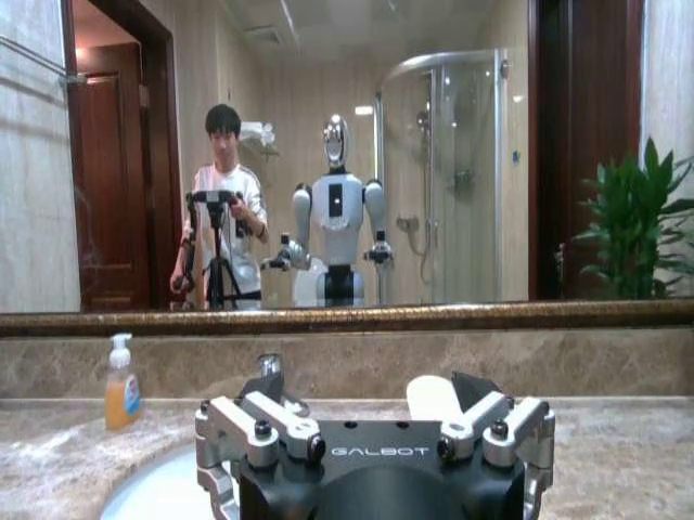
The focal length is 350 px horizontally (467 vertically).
In this photo, of the spot at pixel (102, 145) and the towel seen at (431, 395), the more distant one is the spot at pixel (102, 145).
The straight-line distance between the spot at pixel (102, 145) and the towel seen at (431, 395) is 8.3 feet.
The front-to-back separation from the spot at pixel (588, 398) back to the spot at pixel (297, 34) is 6.6 feet.
From the camera's viewpoint, the farther of the spot at pixel (112, 153) and the spot at pixel (577, 490) is the spot at pixel (112, 153).
Measured in 3D, the distance from the spot at pixel (112, 153) to the spot at pixel (577, 490) is 8.9 feet.
The estimated distance from the spot at pixel (104, 255) to the spot at pixel (297, 34) is 6.1 feet.
Judging by eye, the spot at pixel (102, 155) is 7.6 feet from the camera.
